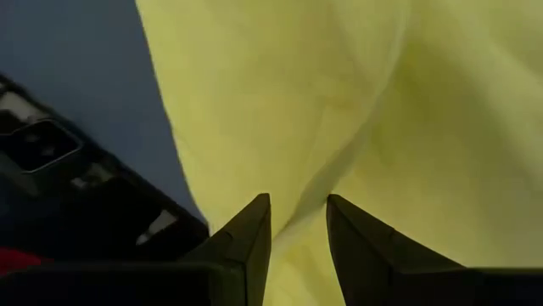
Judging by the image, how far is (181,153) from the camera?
182 mm

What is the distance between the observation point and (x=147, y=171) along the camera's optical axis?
21.7 centimetres

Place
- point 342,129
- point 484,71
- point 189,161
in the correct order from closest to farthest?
1. point 484,71
2. point 342,129
3. point 189,161

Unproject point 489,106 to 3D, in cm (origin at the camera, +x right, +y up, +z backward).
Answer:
(7.8, 1.7, -9.8)

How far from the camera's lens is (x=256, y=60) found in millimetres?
132

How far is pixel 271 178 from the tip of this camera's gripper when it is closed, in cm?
4.9

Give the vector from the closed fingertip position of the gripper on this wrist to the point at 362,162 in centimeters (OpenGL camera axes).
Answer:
(3.3, 1.4, -2.3)

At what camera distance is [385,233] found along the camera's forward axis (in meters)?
0.069

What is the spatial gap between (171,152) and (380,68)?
5.69 inches

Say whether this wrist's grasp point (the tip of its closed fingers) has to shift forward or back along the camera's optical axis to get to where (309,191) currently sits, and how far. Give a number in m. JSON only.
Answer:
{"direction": "forward", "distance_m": 0.036}

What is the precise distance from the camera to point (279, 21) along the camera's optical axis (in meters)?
0.119

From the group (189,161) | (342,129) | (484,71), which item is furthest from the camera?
(189,161)

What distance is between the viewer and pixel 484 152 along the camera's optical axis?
0.348 ft

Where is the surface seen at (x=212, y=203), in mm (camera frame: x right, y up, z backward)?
(-39, -33, -182)

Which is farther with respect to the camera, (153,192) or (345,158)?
(153,192)

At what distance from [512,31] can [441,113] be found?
32mm

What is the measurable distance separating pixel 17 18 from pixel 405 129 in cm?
27.1

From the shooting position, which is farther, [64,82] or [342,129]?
[64,82]

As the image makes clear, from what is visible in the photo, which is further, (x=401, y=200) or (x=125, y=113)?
(x=125, y=113)

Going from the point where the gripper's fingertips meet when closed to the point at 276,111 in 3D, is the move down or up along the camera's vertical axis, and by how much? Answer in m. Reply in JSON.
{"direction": "up", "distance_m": 0.040}

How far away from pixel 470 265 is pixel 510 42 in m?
0.094

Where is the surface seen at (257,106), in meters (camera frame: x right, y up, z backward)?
(-0.008, 0.025, -0.144)

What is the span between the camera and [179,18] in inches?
5.58

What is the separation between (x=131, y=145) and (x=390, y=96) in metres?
0.185

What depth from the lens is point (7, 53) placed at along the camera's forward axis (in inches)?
8.89

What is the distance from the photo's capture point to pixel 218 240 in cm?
6.6
